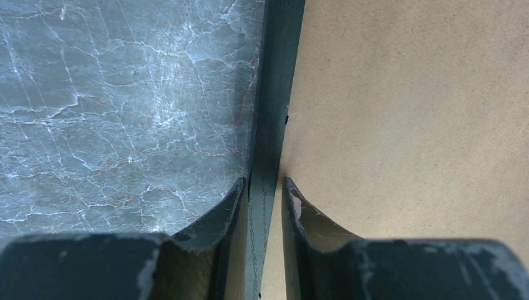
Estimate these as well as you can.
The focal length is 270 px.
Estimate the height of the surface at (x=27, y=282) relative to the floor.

Its height is 11.0 centimetres.

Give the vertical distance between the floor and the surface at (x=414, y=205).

It's 0.0 centimetres up.

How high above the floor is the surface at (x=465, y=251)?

It's 11.1 centimetres up.

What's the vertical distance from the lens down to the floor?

It's 13.3 centimetres up.

